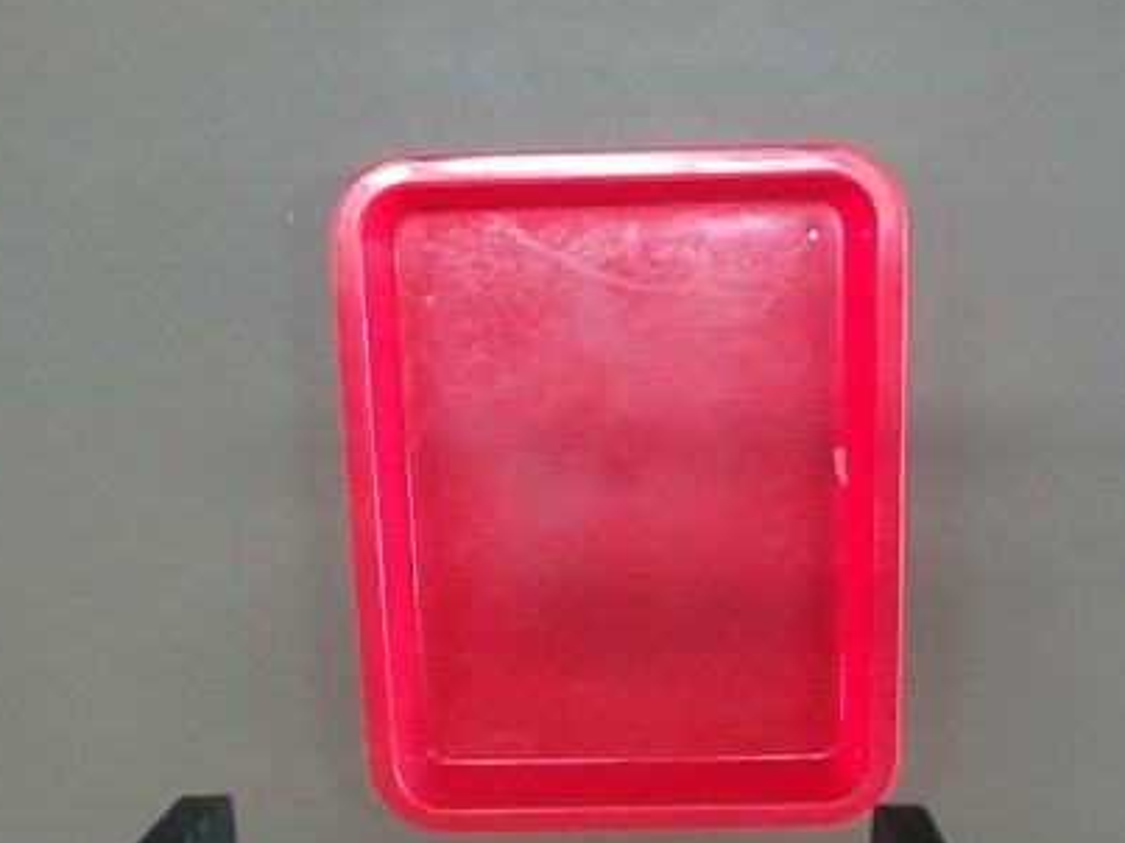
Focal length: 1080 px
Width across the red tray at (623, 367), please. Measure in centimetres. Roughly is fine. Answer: 27
